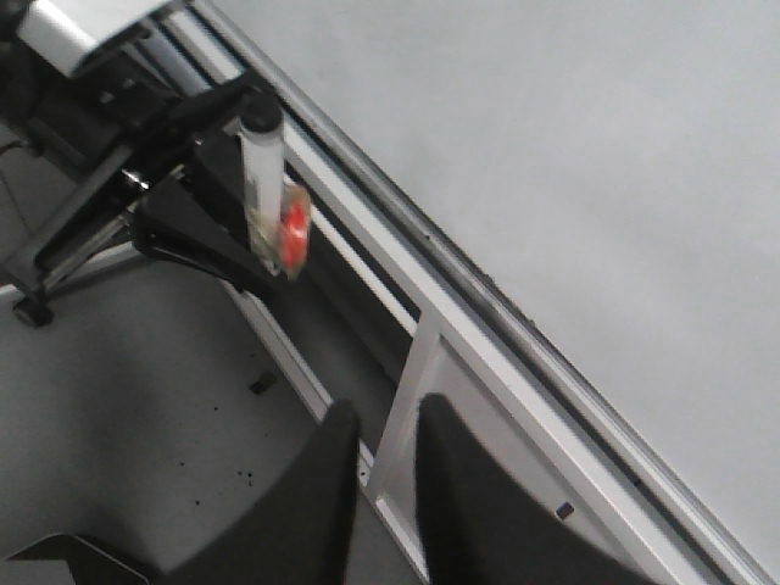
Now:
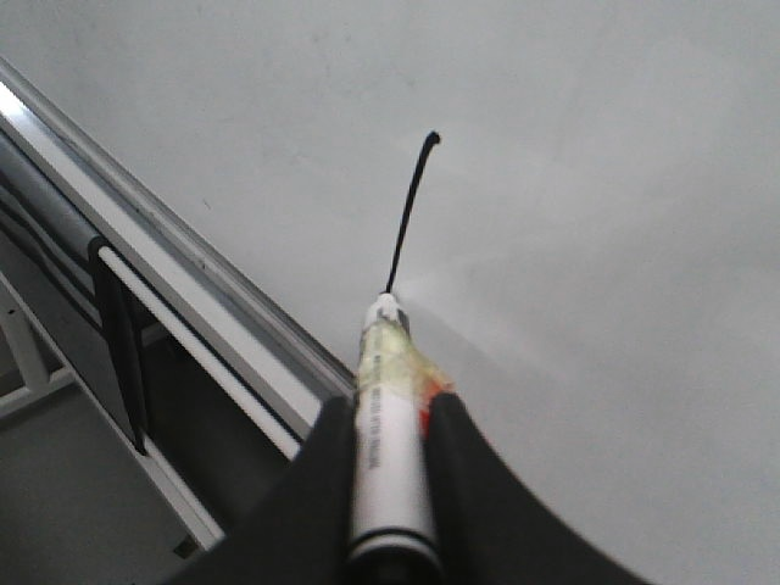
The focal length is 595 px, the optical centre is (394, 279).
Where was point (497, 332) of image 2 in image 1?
[513, 167]
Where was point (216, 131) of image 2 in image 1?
[339, 18]
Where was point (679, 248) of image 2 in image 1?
[615, 107]
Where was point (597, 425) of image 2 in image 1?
[565, 228]
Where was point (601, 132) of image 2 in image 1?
[579, 33]
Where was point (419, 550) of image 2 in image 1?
moved
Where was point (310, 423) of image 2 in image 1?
[382, 246]
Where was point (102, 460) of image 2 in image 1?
[199, 308]
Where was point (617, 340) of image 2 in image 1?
[580, 169]
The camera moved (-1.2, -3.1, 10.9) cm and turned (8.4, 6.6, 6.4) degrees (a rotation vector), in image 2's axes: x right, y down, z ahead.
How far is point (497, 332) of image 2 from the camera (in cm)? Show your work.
Same point in image 1: (513, 167)
Lens distortion: small
With the camera's turn undone = (513, 167) rotated by (-8.4, -6.6, -6.4) degrees = (434, 248)
Disparity in y = 248 − 332 = -84 px
Pixels from centre = 248 − 279 = -31 px
Depth = (focal length × move down − pixels from centre × move ahead) ÷ disparity = (595 × (-3.1) − (-31) × 10.9) ÷ (-84) = (-1844.5 − (-337.9)) ÷ (-84) = -1506.6 ÷ (-84) = 17.9 cm
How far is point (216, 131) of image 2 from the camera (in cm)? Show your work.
Same point in image 1: (339, 18)
Lens distortion: small
With the camera's turn undone = (339, 18) rotated by (-8.4, -6.6, -6.4) degrees = (250, 123)
Disparity in x = 250 − 216 = 34 px
Pixels from centre = 250 − 394 = -144 px
Depth = (focal length × move right − pixels from centre × move ahead) ÷ disparity = (595 × (-1.2) − (-144) × 10.9) ÷ 34 = (-714 − (-1569.6)) ÷ 34 = 855.6 ÷ 34 = 25.2 cm
